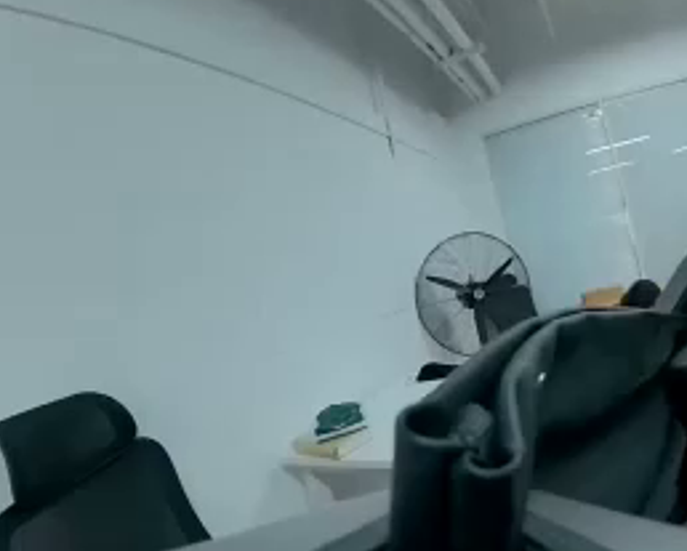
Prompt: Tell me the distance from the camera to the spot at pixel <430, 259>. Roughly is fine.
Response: 2.4 m

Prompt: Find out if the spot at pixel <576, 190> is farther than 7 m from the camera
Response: no

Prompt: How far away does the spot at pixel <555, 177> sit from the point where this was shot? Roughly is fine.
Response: 3.1 m

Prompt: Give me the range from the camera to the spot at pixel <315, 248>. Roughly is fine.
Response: 1.8 m

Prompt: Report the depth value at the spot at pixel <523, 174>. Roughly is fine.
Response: 3.3 m

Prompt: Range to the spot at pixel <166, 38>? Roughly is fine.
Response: 1.3 m

